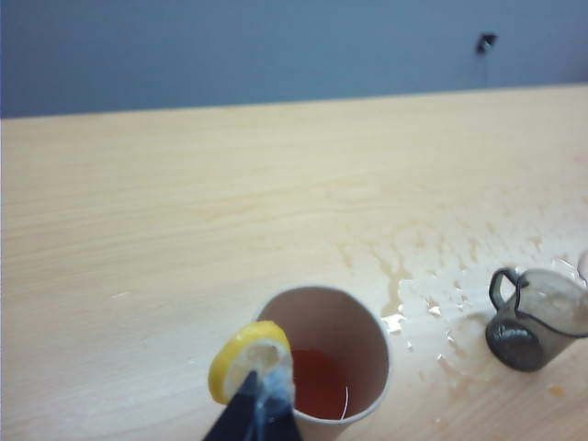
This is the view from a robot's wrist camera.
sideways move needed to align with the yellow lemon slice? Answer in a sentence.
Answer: It comes to 0.5 inches left.
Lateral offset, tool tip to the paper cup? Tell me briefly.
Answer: 0.8 inches right to line up with the paper cup.
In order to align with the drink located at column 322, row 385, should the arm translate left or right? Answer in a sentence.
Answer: Pretty sure it's right.
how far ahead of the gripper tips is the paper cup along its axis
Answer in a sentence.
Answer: The paper cup is 4.9 inches ahead.
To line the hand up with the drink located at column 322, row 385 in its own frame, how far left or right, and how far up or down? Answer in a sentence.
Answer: To center the drink located at column 322, row 385 on the tool axis, the gripper moves 0.8 inches right and 5.3 inches down.
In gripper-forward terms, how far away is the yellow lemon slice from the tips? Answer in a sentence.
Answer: It's 3.1 inches.
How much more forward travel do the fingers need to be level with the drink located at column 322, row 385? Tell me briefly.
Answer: Around 4.5 inches to go.
